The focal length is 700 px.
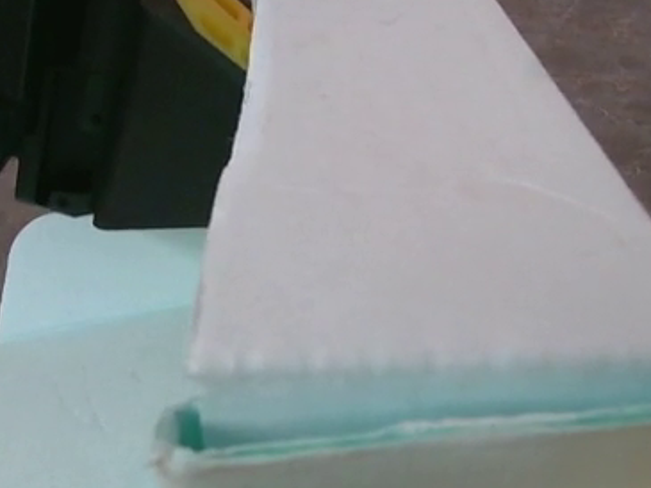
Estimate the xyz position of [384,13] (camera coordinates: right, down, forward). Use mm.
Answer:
(9, -34, 104)

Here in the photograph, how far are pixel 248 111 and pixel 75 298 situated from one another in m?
0.172

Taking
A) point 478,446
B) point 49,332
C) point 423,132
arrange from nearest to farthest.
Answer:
point 478,446 → point 423,132 → point 49,332

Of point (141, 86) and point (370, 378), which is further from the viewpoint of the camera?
point (141, 86)

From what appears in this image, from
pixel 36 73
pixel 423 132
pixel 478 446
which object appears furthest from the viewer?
pixel 36 73

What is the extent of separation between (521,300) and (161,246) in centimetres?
18.2

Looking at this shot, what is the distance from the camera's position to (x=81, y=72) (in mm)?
162

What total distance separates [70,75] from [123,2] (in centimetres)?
2.2

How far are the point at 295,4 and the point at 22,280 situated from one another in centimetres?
15.8

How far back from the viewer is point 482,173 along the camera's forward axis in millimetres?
67

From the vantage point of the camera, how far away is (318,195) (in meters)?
0.065

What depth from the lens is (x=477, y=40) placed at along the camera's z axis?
0.095 m

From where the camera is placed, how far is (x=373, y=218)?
6.2cm

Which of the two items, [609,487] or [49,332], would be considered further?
[49,332]

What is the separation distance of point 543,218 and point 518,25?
430mm

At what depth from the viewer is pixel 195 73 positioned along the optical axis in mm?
159

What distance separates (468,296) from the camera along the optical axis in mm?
53

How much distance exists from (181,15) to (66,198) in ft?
0.185

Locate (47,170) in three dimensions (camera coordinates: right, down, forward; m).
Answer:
(-0.069, -0.018, 0.177)

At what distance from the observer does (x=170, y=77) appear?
6.28 inches

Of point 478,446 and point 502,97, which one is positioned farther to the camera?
point 502,97

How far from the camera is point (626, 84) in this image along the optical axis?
15.13 inches

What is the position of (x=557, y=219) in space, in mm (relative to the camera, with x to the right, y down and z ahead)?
(20, -2, 61)
